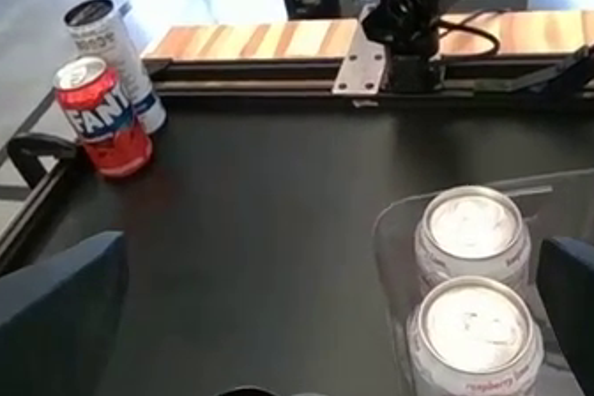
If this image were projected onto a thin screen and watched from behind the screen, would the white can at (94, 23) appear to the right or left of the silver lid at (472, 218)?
Right.
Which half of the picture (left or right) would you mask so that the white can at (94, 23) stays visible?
Right.
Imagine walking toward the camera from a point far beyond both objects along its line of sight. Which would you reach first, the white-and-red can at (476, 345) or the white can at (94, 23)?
The white can.
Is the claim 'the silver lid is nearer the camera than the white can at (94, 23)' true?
Yes.
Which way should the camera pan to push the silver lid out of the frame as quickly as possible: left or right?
Left.
